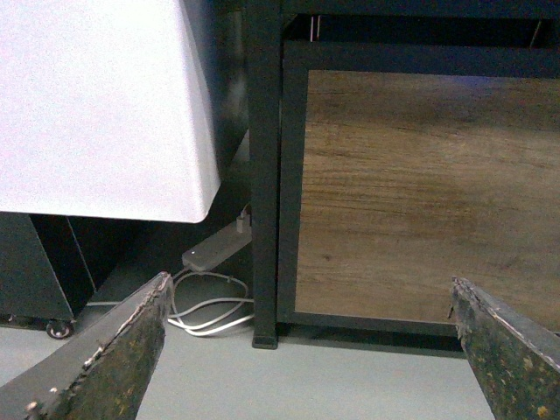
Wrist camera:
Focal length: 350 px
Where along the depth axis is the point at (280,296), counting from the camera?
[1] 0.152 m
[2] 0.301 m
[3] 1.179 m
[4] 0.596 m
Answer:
[4]
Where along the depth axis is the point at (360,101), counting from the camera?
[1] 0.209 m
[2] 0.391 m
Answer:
[2]
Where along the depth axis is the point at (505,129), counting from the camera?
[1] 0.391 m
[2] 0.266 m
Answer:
[1]
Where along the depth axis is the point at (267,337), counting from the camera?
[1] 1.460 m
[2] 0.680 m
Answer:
[2]
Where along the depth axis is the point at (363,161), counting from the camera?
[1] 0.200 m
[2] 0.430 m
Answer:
[2]
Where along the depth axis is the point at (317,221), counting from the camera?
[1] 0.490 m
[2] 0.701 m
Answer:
[1]
